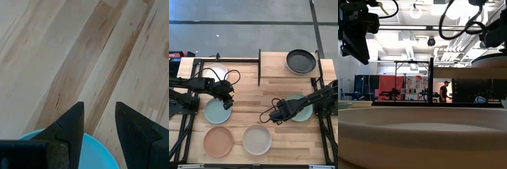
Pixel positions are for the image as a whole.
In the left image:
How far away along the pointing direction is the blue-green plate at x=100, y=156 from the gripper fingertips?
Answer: 3.0 inches
